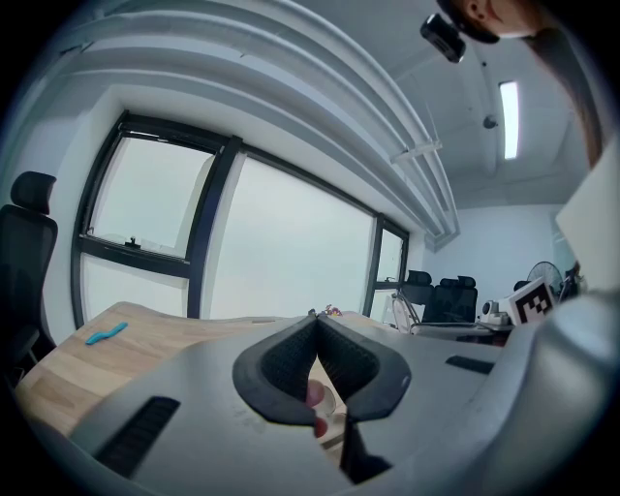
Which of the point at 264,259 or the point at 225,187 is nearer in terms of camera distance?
the point at 225,187

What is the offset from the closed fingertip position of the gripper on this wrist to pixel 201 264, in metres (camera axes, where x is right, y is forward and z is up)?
(-0.632, 0.606, -0.054)

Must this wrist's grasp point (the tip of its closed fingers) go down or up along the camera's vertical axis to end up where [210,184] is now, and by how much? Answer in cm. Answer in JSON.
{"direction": "up", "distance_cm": 42.1}

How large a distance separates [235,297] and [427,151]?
1721mm

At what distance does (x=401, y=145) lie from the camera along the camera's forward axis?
33.85 inches

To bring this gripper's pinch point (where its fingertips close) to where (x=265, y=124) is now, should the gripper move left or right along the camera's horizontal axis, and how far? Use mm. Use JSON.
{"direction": "left", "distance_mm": 269}

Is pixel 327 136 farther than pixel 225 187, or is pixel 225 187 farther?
pixel 327 136

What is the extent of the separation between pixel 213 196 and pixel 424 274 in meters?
2.155

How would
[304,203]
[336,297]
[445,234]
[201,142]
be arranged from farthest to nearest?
[445,234], [336,297], [304,203], [201,142]

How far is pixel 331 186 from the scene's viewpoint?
1278 millimetres

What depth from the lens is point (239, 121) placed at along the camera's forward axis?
65.0 cm

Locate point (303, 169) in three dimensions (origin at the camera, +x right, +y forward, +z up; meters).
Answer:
(-0.065, 1.112, 0.632)

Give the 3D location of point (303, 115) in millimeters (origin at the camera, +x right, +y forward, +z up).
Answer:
(-53, 782, 870)

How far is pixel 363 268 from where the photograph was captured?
1622 millimetres

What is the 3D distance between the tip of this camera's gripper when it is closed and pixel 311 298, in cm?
121.2

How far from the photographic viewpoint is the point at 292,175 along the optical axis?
1126 mm

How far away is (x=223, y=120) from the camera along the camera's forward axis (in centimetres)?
63.5

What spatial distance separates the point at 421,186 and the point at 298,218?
128.9 centimetres

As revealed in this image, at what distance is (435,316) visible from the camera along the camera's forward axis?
1.741 m

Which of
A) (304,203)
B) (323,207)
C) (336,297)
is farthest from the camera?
(336,297)

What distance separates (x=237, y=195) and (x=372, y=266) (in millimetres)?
1520

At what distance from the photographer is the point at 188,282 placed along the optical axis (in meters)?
0.682

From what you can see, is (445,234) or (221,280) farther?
(445,234)

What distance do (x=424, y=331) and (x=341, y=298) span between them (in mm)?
1380

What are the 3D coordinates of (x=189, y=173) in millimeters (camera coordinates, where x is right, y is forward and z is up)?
(-762, 699, 452)

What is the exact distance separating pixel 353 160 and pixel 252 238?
98.0 cm

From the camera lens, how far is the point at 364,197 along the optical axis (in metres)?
1.376
